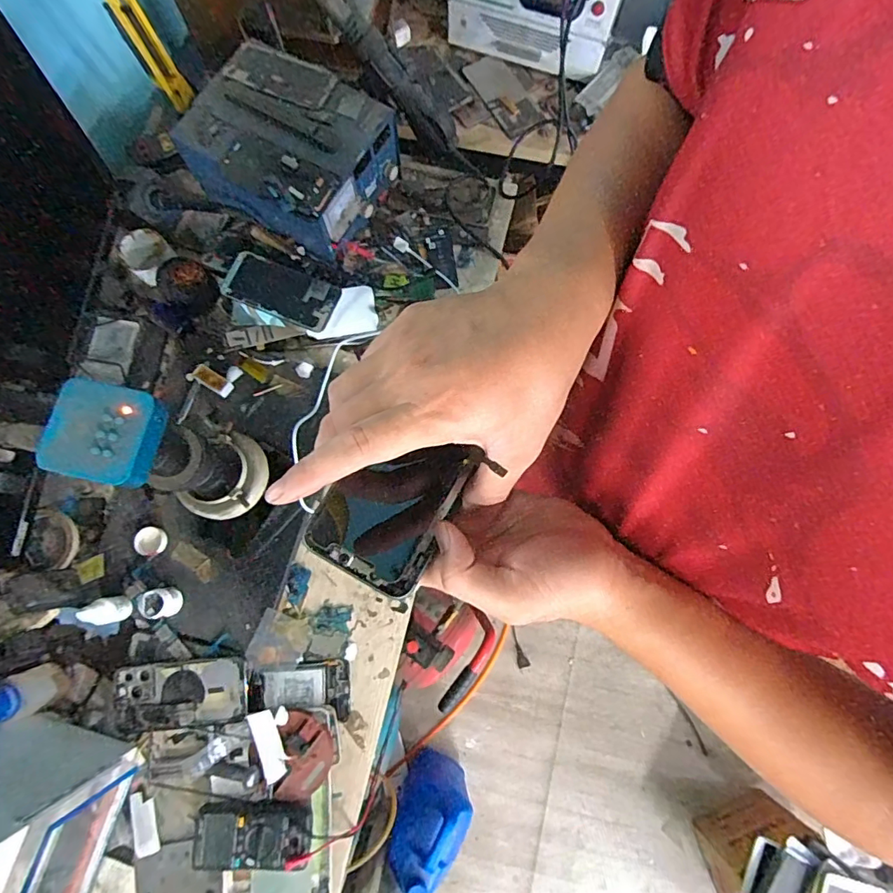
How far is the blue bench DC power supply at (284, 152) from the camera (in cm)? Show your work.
Edge pixels: (199, 93), (379, 201)
Actual size: about 29.0 cm
Apparent size = sqrt((379 - 199)^2 + (201 - 93)^2) = 210 px
Focal length: about 500 px
Depth = focal length * actual size / apparent size = 500 * 29.0 / 210 = 69.0 cm
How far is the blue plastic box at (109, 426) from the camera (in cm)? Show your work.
Edge pixels: (48, 419), (159, 448)
Actual size: about 8.1 cm
Apparent size = sqrt((159 - 48)^2 + (448 - 419)^2) = 115 px
Depth = focal length * actual size / apparent size = 500 * 8.1 / 115 = 35.2 cm
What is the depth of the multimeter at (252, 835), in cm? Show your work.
Edge pixels: (194, 836), (312, 836)
Actual size: about 13.6 cm
Apparent size = 312 - 194 = 118 px
Depth = focal length * actual size / apparent size = 500 * 13.6 / 118 = 57.6 cm
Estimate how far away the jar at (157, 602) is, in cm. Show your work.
Edge pixels: (136, 609), (183, 597)
Actual size: about 6.0 cm
Apparent size = sqrt((183 - 136)^2 + (609 - 597)^2) = 49 px
Depth = focal length * actual size / apparent size = 500 * 6.0 / 49 = 61.2 cm
